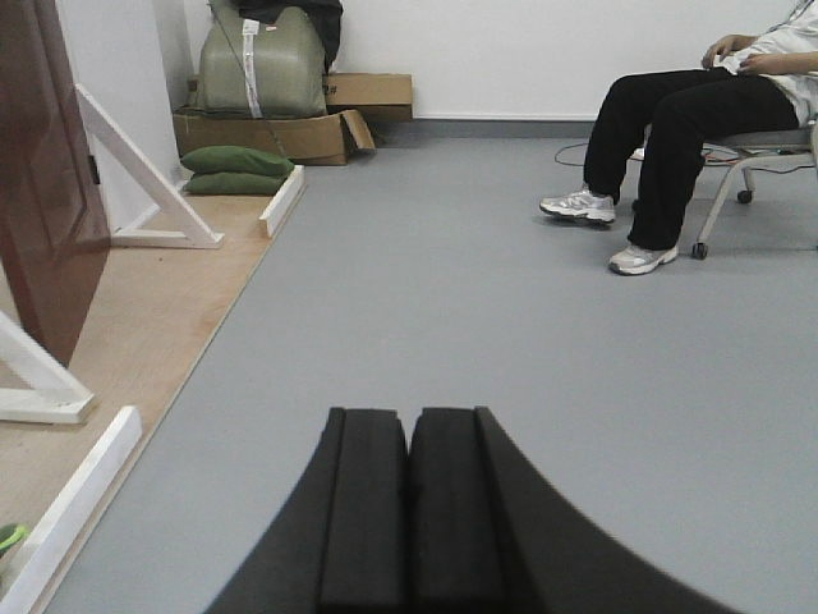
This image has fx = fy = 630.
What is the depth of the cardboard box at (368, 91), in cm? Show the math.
True size ≈ 24.0 cm
Endpoints: (368, 73), (368, 120)
Size in pixels = 120 − 73 = 47 px
Depth = focal length × true size ÷ size in pixels = 630 × 24.0 ÷ 47 = 321.7 cm
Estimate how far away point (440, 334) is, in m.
1.840
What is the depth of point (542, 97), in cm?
355.6
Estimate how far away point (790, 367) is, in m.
1.692
